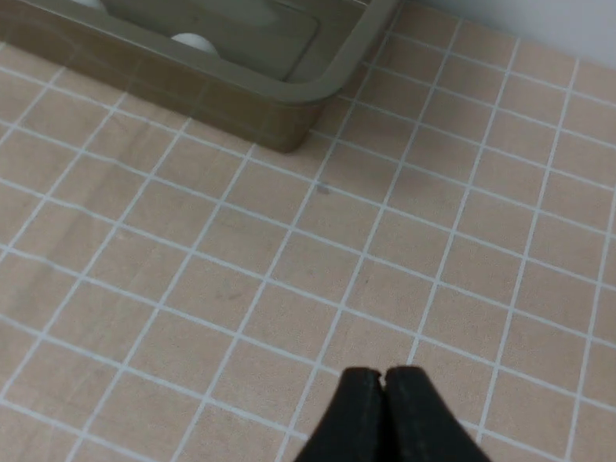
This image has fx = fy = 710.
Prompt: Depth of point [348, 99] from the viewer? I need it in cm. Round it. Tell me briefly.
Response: Looking through the camera, point [348, 99] is about 51 cm away.

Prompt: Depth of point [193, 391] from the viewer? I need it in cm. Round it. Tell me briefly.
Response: Looking through the camera, point [193, 391] is about 38 cm away.

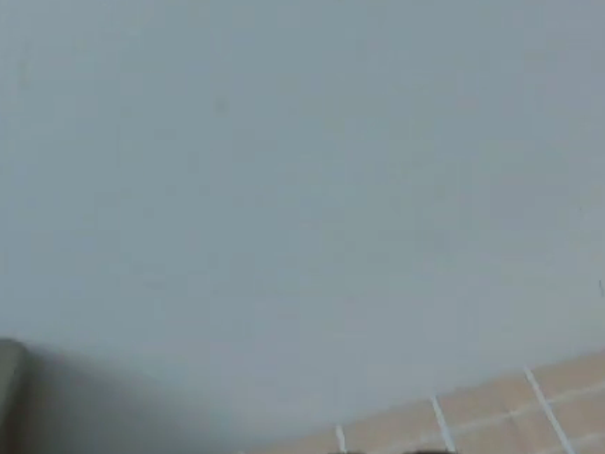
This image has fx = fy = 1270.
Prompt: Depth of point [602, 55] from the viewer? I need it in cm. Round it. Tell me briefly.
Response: Looking through the camera, point [602, 55] is about 57 cm away.

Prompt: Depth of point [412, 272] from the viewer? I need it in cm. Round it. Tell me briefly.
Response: Looking through the camera, point [412, 272] is about 60 cm away.

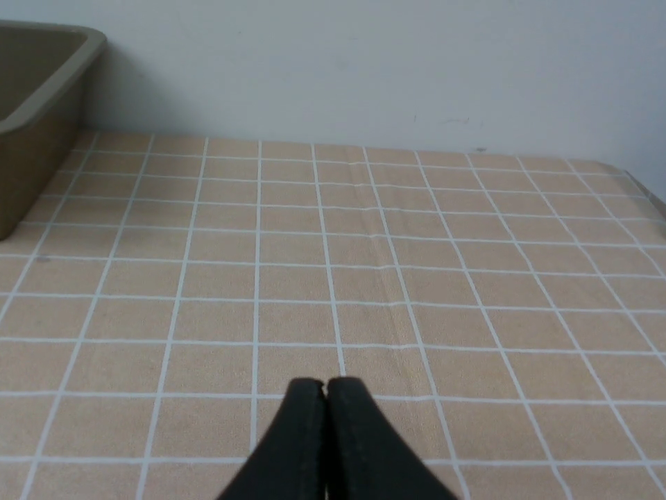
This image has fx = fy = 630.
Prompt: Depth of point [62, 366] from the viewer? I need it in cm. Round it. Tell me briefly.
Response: Looking through the camera, point [62, 366] is about 32 cm away.

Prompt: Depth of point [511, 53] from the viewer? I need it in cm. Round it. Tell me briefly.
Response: Looking through the camera, point [511, 53] is about 55 cm away.

